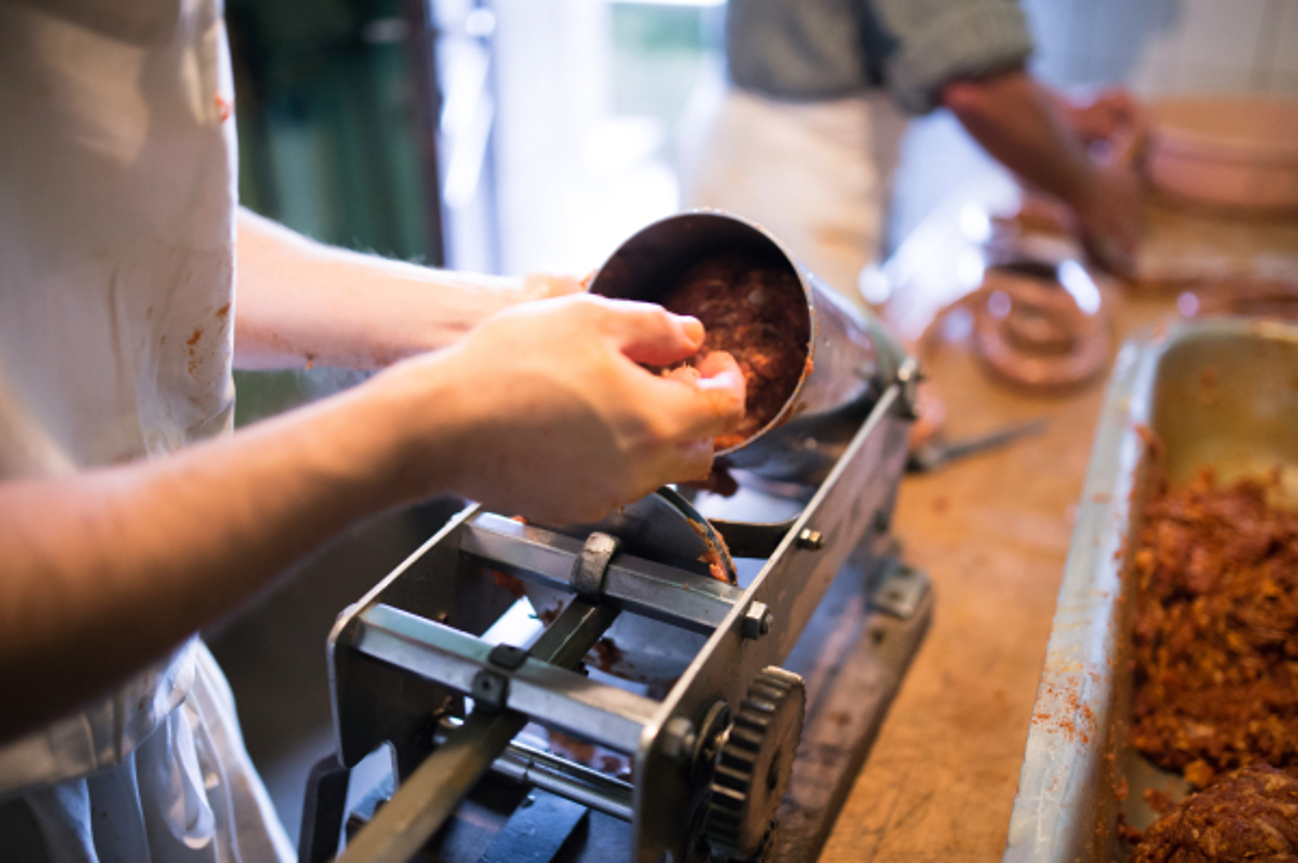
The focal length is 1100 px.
How far does the white apron at x=801, y=174 lie from the point of view of this shot? Answer in a sentence.
From the look of it, the white apron at x=801, y=174 is 1.79 metres from the camera.
